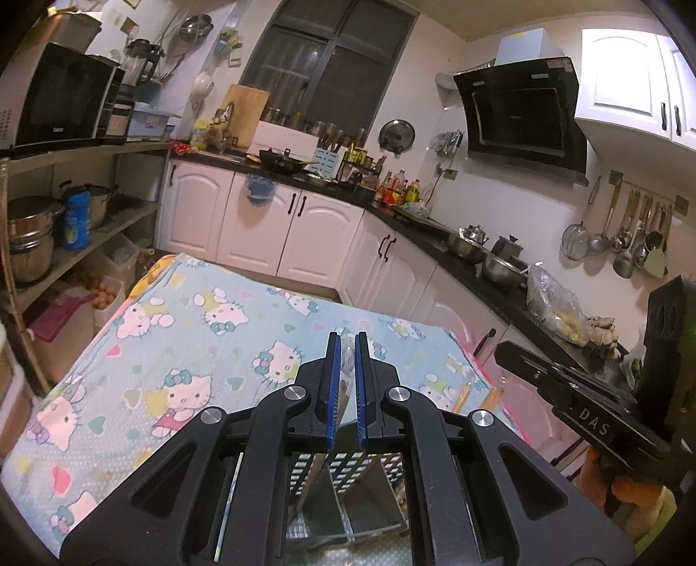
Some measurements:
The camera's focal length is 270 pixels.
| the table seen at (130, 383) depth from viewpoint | 23.8cm |
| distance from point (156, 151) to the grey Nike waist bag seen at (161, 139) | no grey Nike waist bag in this image |
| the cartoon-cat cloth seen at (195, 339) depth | 36.6cm |
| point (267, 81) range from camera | 167.4cm |
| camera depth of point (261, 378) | 35.8cm |
